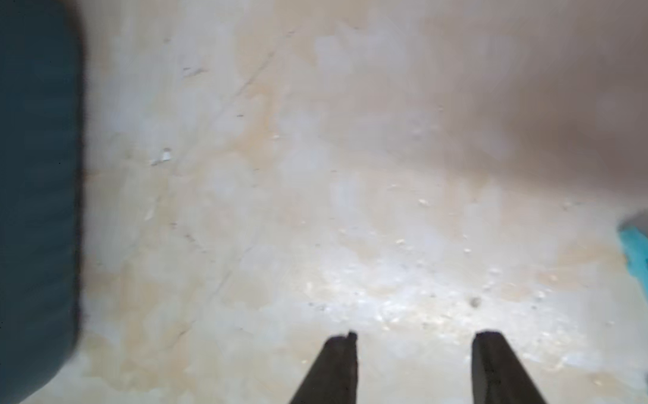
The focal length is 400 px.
Measured in 3D, the distance from the spot at pixel (150, 232) to the spot at pixel (2, 292) is 6.1 centimetres.
Measured in 3D, the distance from the spot at pixel (158, 65) to the spot at pixel (306, 183) is 10.0 centimetres.
Measured in 3D, the distance from the spot at pixel (4, 245) to the spot at pixel (426, 172) is 19.7 centimetres.
In this image, the depth of the spot at pixel (426, 172) is roughly 17.2 centimetres.
